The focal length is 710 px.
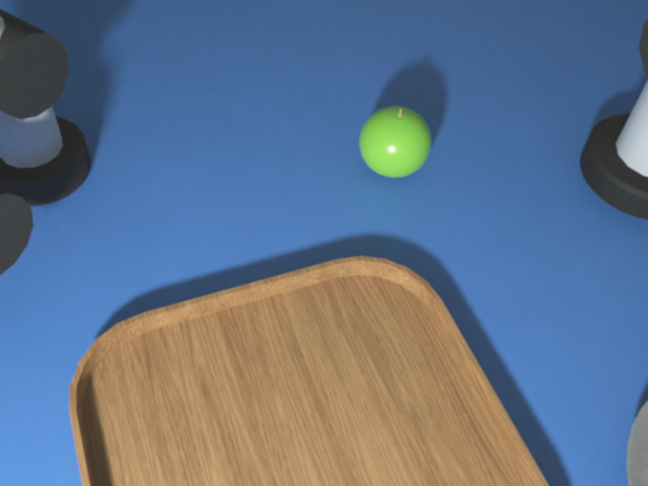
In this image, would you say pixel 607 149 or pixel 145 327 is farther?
pixel 607 149

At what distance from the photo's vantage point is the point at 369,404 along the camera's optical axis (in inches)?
22.75

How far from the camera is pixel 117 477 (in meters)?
0.530

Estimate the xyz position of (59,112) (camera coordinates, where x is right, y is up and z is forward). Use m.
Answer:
(-0.287, 0.142, 0.776)

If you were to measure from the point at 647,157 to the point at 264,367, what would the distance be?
0.426 metres

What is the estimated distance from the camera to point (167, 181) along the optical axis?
0.722 meters

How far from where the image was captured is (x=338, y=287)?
0.648m

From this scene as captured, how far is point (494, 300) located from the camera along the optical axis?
2.141ft

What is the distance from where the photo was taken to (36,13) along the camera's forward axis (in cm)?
88.5

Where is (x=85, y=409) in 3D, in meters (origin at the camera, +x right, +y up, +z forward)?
(-0.187, -0.130, 0.562)

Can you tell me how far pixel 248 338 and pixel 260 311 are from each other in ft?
0.095

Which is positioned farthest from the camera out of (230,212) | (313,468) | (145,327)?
(230,212)

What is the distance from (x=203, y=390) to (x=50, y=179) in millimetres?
257

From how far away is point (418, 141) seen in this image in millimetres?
698

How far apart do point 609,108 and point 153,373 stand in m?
0.595

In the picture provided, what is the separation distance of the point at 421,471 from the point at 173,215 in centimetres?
33.4

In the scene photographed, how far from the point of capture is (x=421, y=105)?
0.818 meters

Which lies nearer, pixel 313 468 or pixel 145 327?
pixel 313 468

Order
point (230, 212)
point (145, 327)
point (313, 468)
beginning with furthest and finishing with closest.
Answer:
1. point (230, 212)
2. point (145, 327)
3. point (313, 468)

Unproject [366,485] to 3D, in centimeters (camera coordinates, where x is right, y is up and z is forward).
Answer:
(3.2, -18.2, 53.7)

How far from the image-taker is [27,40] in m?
0.576

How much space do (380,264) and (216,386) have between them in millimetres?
180
